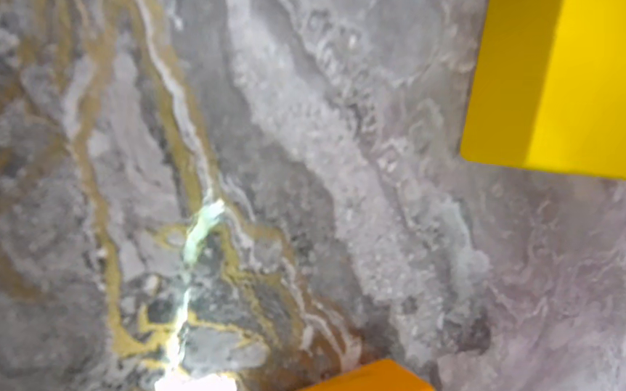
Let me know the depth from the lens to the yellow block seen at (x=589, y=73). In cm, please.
about 9.5 centimetres
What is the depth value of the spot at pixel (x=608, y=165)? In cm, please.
about 10.3 centimetres
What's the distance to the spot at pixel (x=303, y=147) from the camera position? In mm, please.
about 81 millimetres
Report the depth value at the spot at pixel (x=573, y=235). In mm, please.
about 130 millimetres
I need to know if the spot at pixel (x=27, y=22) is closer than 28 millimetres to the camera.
nope
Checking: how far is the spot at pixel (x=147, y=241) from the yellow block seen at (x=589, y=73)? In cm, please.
about 8.0 centimetres
